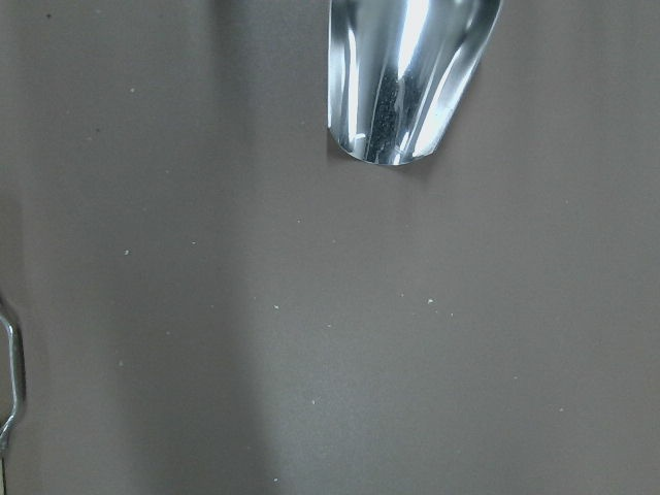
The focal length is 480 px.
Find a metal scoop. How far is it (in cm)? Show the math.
Pixel: (408, 77)
Opposite edges: (328, 83), (469, 83)
Apparent size = 469 - 328 = 141 px
Actual size ≈ 8.6 cm
Depth = focal length · actual size / apparent size = 480 · 8.6 / 141 = 29.3 cm
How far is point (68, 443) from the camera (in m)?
0.316
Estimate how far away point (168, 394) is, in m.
0.317
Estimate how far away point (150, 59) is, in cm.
30.0
